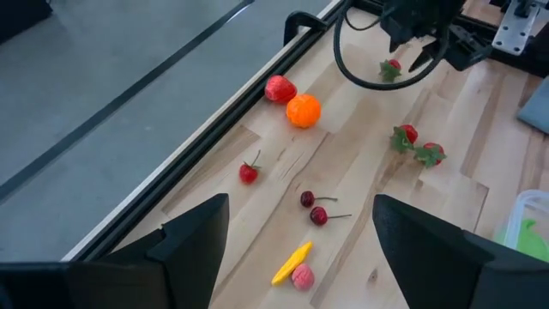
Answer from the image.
1. Between the orange located at (304,106) and the strawberry located at (430,154), which one is actually smaller?
A. the strawberry
B. the orange
A
2. Would a finger opening of 0.02m be wide enough for the red fruit located at (280,90)?
A. No
B. Yes
A
3. To get the strawberry located at (430,154) over to the red fruit located at (280,90), would it have to go right or left in the image?
A. left
B. right
A
